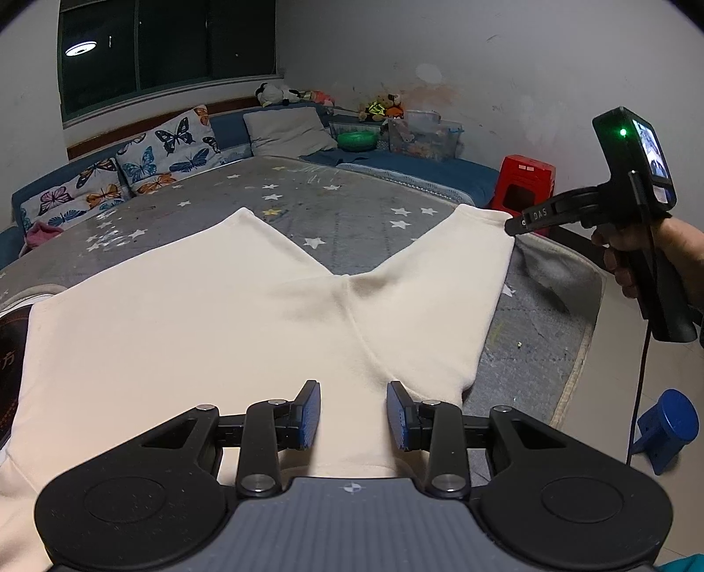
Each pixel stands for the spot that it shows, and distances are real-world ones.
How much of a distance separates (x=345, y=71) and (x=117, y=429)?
8.966 feet

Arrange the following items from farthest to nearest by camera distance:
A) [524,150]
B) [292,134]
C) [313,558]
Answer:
[292,134]
[524,150]
[313,558]

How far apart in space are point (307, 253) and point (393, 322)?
0.402ft

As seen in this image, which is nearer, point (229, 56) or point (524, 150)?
point (524, 150)

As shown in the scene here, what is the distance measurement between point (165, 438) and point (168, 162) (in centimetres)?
188.2

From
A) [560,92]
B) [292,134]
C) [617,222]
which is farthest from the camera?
[292,134]

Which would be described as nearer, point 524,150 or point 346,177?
point 346,177

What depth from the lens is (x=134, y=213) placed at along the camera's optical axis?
409mm

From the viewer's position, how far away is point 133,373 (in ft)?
0.563

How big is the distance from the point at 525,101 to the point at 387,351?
197.2cm

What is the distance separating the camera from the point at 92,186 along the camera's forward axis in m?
1.177

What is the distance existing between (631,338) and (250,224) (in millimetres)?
1767

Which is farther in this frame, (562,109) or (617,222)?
(562,109)

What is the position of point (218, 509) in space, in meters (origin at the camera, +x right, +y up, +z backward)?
(-0.026, -0.038, -0.049)

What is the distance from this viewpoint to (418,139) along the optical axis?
1.777m

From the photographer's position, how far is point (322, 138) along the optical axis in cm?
203.8

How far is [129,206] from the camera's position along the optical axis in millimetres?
436

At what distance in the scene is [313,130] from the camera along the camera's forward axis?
2.042m

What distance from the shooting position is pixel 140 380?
0.168 m

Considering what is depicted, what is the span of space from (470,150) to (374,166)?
27.91 inches

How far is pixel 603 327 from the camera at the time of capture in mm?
1272

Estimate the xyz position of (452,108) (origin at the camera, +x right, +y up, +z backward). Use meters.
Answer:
(0.627, 1.277, -1.746)

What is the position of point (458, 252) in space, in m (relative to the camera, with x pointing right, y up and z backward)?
(0.091, 0.048, -0.271)
